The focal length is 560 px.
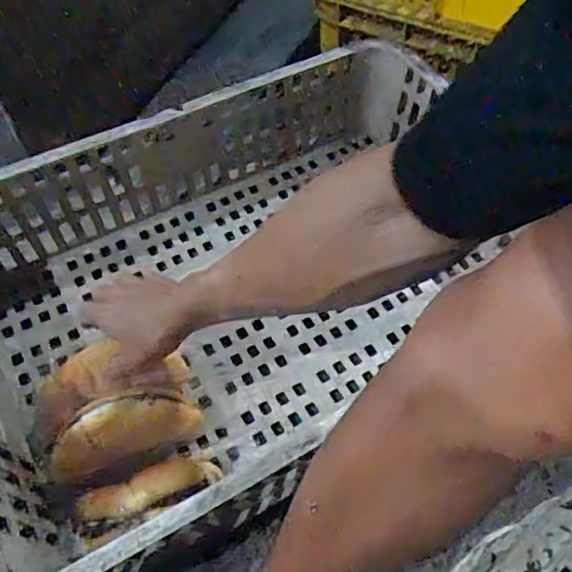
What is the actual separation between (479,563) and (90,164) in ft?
1.805

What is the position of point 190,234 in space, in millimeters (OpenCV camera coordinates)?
(-121, -65, 711)

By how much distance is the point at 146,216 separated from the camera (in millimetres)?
716

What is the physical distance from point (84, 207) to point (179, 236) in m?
0.116

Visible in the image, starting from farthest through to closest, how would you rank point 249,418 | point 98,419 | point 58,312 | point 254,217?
point 254,217, point 58,312, point 249,418, point 98,419

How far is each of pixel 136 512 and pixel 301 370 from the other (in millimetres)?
229

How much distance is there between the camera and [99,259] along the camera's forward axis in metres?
0.697

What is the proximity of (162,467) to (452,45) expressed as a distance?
632mm

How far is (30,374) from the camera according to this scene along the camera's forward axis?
60.8 centimetres

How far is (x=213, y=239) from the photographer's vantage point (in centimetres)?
71.3

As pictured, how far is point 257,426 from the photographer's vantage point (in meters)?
0.574

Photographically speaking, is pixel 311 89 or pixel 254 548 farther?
pixel 311 89

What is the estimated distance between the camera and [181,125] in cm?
65.7

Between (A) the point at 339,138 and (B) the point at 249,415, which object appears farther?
(A) the point at 339,138

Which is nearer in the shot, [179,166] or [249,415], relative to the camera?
[249,415]

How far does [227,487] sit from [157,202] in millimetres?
412

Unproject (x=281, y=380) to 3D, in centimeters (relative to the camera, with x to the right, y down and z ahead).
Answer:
(-0.5, 10.3, 61.0)

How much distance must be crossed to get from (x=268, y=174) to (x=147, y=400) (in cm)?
37.4

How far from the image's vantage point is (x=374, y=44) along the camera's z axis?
0.715 m

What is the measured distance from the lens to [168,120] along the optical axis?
641 millimetres

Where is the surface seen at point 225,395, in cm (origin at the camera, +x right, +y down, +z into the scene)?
(-6.5, 11.8, 59.8)

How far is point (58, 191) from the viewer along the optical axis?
641 mm

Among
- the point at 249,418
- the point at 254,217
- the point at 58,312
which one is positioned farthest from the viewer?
the point at 254,217
